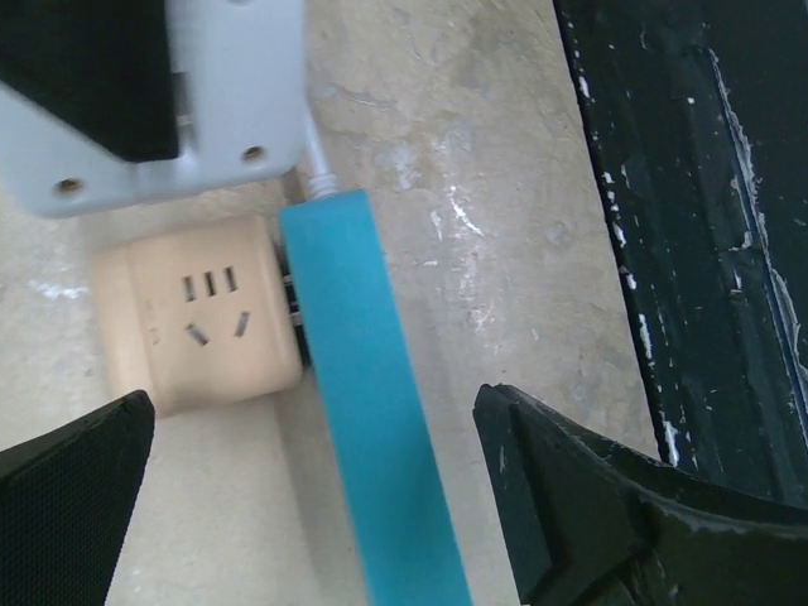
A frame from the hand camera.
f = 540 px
(1) Would the white plug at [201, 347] need to be nudged right or left to be horizontally centred in the image?
(A) left
(B) right
Solution: B
(2) in the frame, does the teal power strip sit left or right of the white plug?
(A) right
(B) left
Solution: A
(3) Toward the teal power strip in the image: is the white plug moved up or down?
(A) down
(B) up
Solution: A
